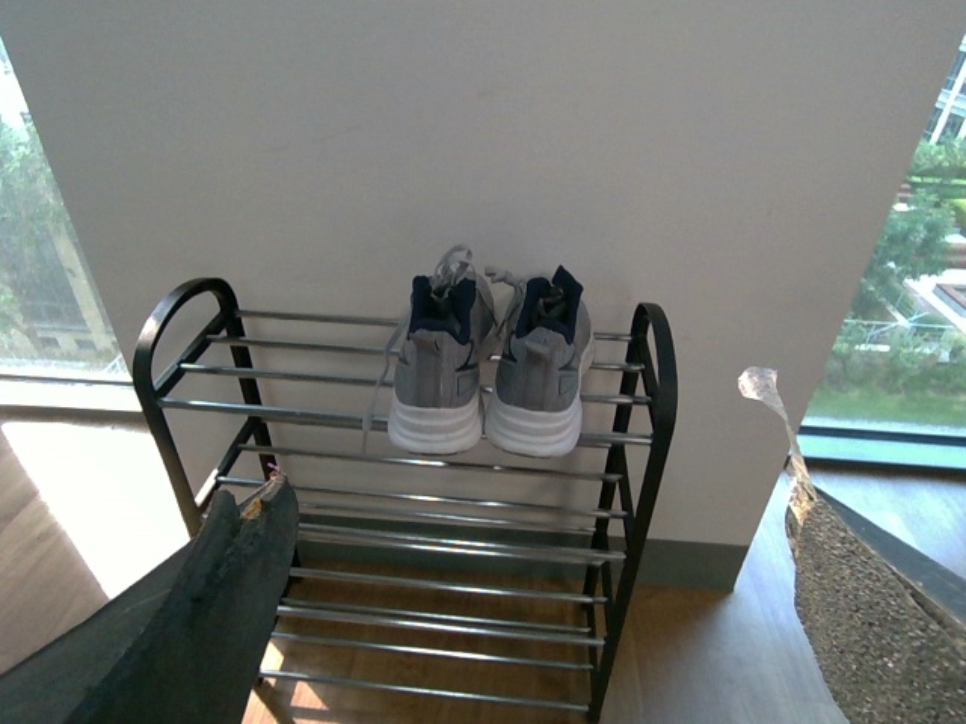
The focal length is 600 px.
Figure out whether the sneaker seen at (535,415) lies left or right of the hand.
It's right for the sneaker seen at (535,415).
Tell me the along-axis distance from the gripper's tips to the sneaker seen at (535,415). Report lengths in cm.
I'd say 33.0 centimeters.
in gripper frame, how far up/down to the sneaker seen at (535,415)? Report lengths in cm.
The gripper should go 20.8 centimeters down.
